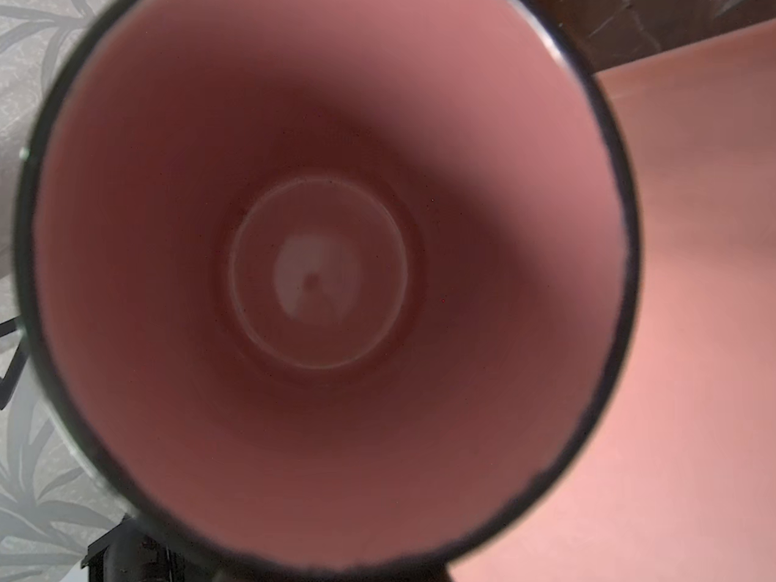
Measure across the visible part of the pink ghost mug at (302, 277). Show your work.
Physical span ~ 8.5 cm
Edges: (121, 494), (531, 5)
Span in pixels = sqrt((531 - 121)**2 + (494 - 5)**2) = 638 px
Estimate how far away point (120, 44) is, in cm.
6.1
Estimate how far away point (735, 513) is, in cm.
14.4
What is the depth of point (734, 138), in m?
0.154
